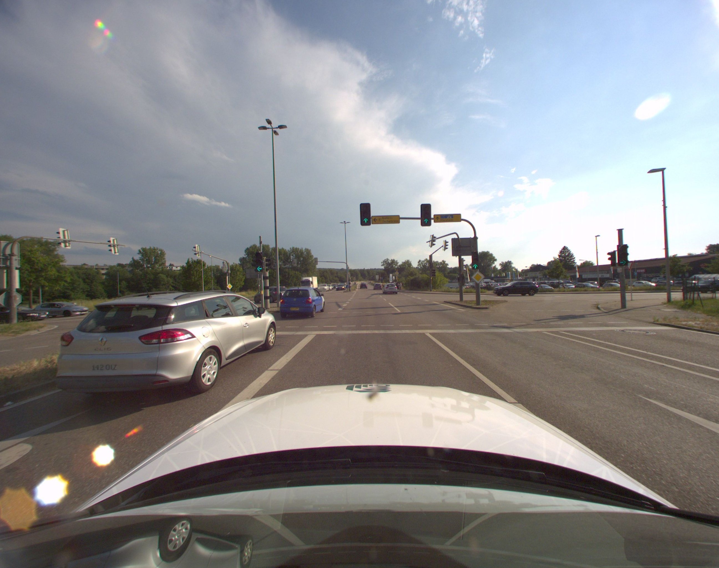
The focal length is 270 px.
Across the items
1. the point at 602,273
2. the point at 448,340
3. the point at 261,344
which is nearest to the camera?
the point at 261,344

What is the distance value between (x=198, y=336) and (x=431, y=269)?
128ft

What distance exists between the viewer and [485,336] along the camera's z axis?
298 inches

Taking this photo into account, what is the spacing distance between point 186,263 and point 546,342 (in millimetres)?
63702

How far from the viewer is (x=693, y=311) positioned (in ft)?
37.5

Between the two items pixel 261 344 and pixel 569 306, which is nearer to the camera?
pixel 261 344

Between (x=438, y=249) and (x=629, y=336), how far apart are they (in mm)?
29552

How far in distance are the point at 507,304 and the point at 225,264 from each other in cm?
3411

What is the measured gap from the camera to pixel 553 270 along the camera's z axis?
39.9 metres

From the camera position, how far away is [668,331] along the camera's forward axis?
7.67 metres

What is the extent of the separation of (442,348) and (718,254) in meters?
61.3

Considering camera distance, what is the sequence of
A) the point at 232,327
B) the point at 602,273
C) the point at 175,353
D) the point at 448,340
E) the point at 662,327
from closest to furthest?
1. the point at 175,353
2. the point at 232,327
3. the point at 448,340
4. the point at 662,327
5. the point at 602,273

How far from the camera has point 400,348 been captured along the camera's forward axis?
247 inches

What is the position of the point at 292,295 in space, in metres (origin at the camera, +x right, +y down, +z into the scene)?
(-3.29, 0.58, 12.28)

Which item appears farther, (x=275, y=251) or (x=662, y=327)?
(x=275, y=251)

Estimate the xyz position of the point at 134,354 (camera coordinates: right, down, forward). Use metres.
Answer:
(-2.58, 0.80, 3.02)

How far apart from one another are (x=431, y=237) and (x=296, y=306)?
1972 centimetres

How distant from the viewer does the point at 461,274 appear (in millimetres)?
20775

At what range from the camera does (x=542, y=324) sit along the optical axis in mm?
9433

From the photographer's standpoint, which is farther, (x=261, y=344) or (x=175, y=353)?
(x=261, y=344)

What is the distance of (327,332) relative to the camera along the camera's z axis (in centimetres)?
870

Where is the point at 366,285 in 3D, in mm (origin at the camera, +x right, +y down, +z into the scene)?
(375, 829, 65716)

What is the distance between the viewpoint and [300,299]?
40.0ft
